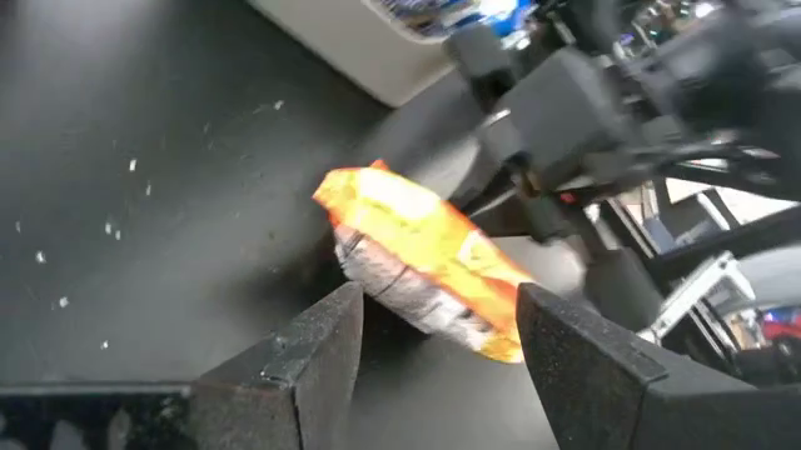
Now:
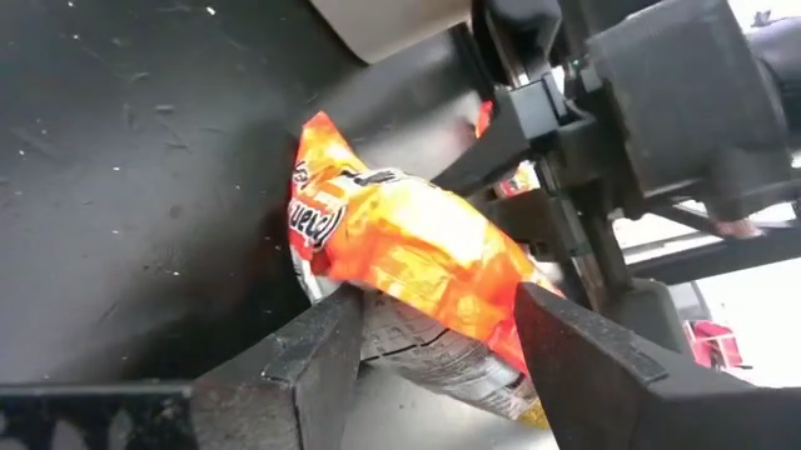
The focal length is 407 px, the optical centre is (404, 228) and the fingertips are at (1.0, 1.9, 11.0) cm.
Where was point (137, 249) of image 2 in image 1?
[253, 258]
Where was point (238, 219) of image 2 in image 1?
[310, 234]
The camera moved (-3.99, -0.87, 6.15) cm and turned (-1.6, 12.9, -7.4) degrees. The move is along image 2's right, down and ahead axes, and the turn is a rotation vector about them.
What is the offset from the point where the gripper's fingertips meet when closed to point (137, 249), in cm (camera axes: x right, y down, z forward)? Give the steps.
Same point in image 1: (253, 258)
Lens distortion: small
Corrected for the turn = (253, 258) rotated by (1.6, -12.9, 7.4) degrees = (135, 221)
Shift in y = 221 - 249 = -28 px
Pixels from centre = 221 - 228 = -7 px
Depth = (focal length · move down - pixels from centre · move ahead) / shift = (407 · (-0.87) - (-7) · 6.15) / (-28) = (-354.09 - (-43.05)) / (-28) = -311.04 / (-28) = 11.1 cm
Right of the camera = (x - centre x) · depth / focal length = (137 - 404) · 11.1 / 407 = -7.3 cm
Down from the camera = (y - centre y) · depth / focal length = (249 - 228) · 11.1 / 407 = 0.6 cm
From the fingertips = (right, down, depth) - fingertips = (-7.3, 0.6, 11.1) - (1.0, 1.9, 11.0) = (-8.3, -1.3, 0.1) cm
Is that point where the fingertips would close? no
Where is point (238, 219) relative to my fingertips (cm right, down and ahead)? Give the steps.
Same point in image 1: (310, 234)
Lens distortion: small
Corrected for the turn = (310, 234) rotated by (1.6, -12.9, 7.4) degrees = (207, 203)
Shift in x = 207 - 238 = -31 px
Pixels from centre = 207 - 404 = -197 px
Depth = (focal length · move right - pixels from centre · move ahead) / shift = (407 · (-3.99) - (-197) · 6.15) / (-31) = (-1623.93 - (-1211.55)) / (-31) = -412.38 / (-31) = 13.3 cm
Right of the camera = (x - centre x) · depth / focal length = (238 - 404) · 13.3 / 407 = -5.4 cm
Down from the camera = (y - centre y) · depth / focal length = (219 - 228) · 13.3 / 407 = -0.3 cm
From the fingertips = (right, down, depth) - fingertips = (-5.4, -0.3, 13.3) - (1.0, 1.9, 11.0) = (-6.4, -2.2, 2.3) cm
Is that point where the fingertips would close? no
